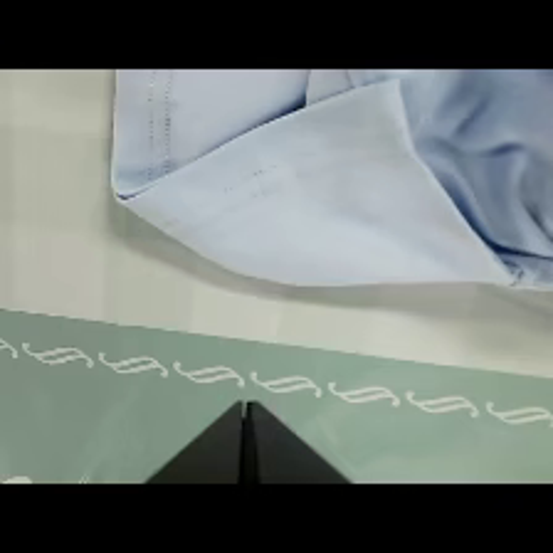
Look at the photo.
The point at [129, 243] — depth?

25.5 cm, roughly.

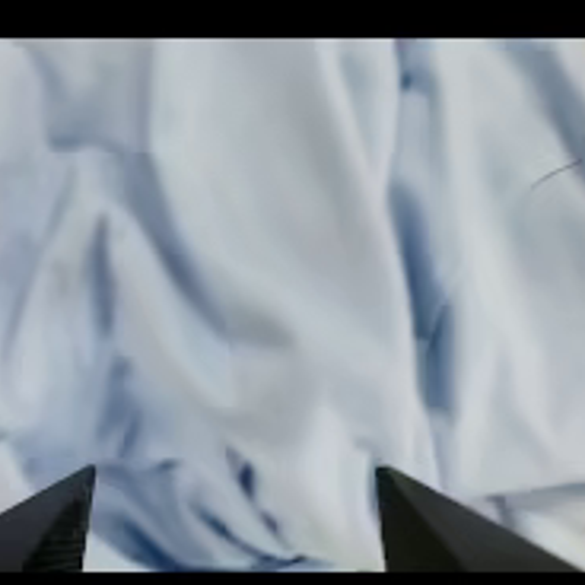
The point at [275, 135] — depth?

28.4 cm, roughly.

